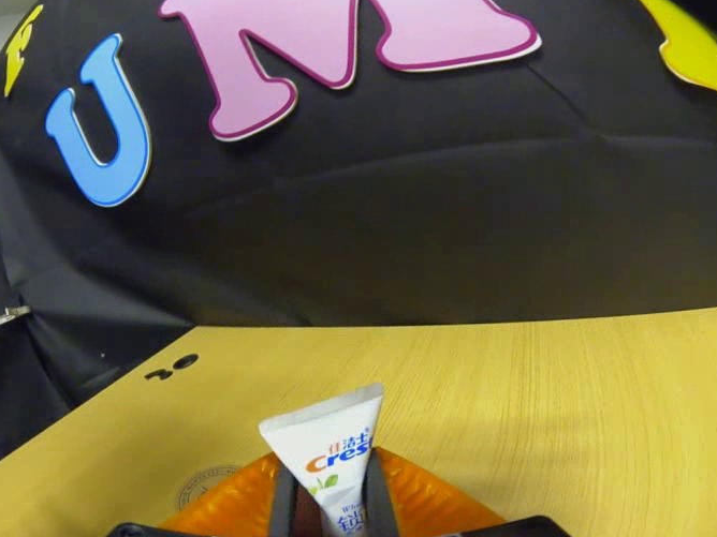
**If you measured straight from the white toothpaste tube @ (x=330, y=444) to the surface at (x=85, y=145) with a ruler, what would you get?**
approx. 63.8 cm

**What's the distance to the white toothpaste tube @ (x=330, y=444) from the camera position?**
approx. 10.3 cm

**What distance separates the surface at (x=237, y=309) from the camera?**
approx. 57.7 cm

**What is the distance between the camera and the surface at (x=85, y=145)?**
approx. 42.0 cm

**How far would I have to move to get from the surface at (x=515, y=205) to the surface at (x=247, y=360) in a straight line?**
approx. 44.2 cm

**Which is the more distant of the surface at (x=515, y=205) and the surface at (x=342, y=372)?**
the surface at (x=342, y=372)

